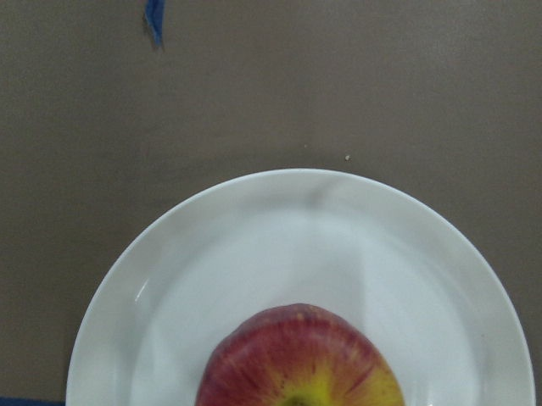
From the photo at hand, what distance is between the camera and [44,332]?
17.4 cm

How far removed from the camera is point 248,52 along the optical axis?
0.613 feet

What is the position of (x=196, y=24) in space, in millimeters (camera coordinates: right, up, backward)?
(-35, 85, -188)

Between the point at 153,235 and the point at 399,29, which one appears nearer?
the point at 153,235

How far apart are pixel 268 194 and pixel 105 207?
75 millimetres

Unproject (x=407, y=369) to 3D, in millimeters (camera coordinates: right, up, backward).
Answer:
(59, -72, -171)

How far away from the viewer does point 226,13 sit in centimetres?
18.8

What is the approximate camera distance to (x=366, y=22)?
0.189 meters

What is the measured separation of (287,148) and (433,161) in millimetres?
68

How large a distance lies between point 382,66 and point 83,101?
14.1cm

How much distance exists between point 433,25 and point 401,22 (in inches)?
0.62

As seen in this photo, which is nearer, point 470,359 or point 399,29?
point 470,359

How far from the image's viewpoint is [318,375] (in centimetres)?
11.8

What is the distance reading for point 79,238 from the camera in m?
0.178

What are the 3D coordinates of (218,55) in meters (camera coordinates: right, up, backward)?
(-0.025, 0.070, -0.186)

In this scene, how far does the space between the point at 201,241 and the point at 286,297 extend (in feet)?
0.147

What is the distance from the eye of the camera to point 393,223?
0.171 meters

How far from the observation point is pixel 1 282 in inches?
6.90

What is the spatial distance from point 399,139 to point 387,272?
0.062 meters

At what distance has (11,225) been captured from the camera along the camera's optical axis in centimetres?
17.8

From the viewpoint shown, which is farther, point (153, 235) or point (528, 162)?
point (528, 162)
